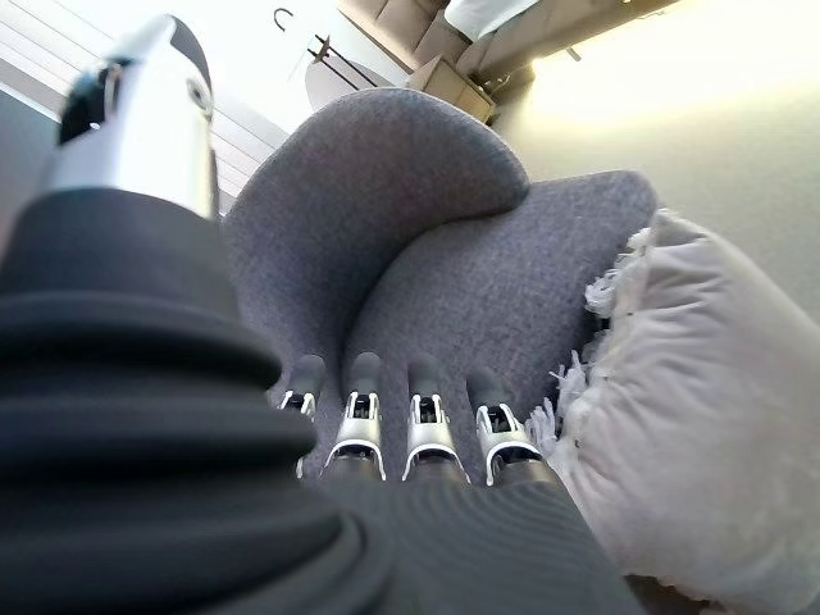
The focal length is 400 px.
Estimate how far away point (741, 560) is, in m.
0.402
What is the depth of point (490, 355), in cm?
55.5
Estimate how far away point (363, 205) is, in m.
0.951
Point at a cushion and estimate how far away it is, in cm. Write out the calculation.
Location: (697, 409)
Opposite edges: (662, 582), (771, 282)
Size in the image = √((771 − 662)² + (582 − 282)²) = 319 px
Real size ≈ 32.3 cm
Depth = focal length × real size / size in the image = 400 × 32.3 / 319 = 40.5 cm
